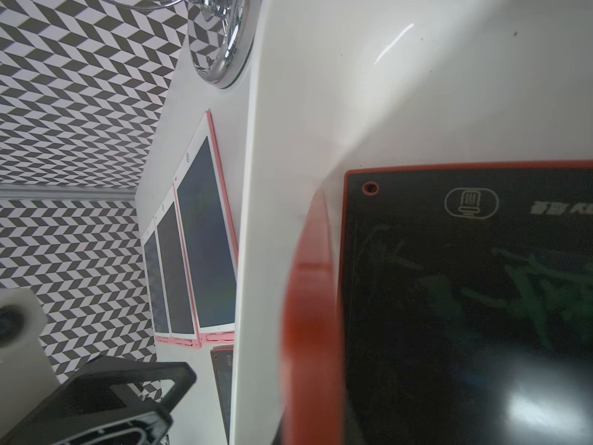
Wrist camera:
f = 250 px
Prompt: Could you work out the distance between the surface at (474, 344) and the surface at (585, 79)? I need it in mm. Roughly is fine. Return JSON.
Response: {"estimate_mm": 94}

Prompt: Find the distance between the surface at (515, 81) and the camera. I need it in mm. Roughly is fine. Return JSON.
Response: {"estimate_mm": 97}

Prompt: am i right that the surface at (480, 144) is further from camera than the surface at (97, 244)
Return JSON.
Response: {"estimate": false}

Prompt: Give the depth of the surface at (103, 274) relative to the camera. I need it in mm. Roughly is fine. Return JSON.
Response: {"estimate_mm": 729}

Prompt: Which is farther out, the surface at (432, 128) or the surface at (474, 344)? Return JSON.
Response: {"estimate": "surface at (432, 128)"}

